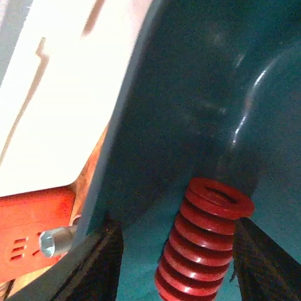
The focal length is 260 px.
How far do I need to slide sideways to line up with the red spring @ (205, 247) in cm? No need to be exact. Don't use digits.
One centimetre right.

